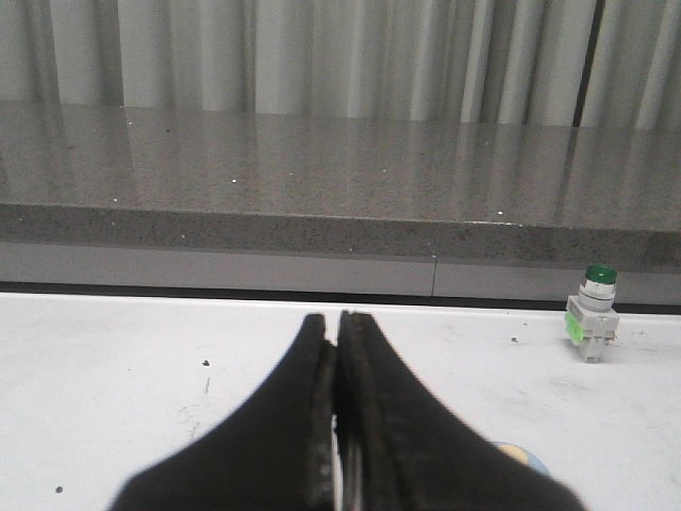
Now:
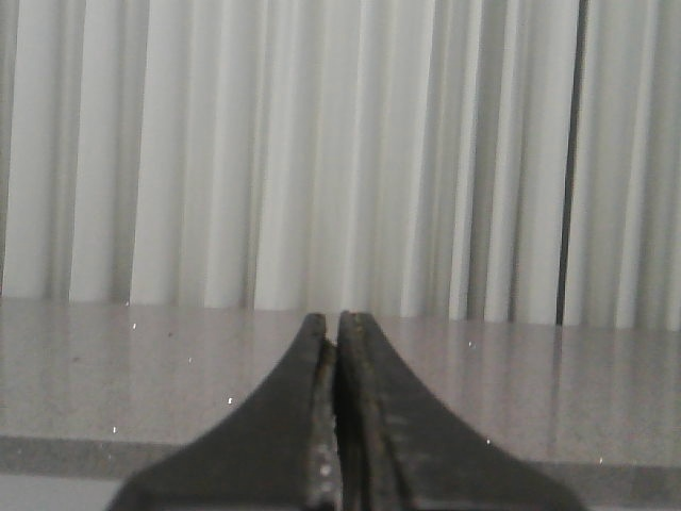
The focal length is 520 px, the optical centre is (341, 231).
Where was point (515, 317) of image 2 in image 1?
[531, 118]
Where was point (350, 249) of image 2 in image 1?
[357, 45]
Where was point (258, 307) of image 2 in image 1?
[259, 110]
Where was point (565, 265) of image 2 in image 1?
[590, 62]
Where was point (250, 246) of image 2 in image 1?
[247, 43]
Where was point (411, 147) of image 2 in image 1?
out of view
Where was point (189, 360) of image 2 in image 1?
[190, 150]
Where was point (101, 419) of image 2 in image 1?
[101, 192]
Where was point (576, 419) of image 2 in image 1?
[590, 196]
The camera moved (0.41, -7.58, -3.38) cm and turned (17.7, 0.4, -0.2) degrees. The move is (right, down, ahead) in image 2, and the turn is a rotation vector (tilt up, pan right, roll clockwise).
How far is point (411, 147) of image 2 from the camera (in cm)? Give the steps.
In image 1: out of view, so can't triangulate
Estimated depth ≈ 115.2 cm
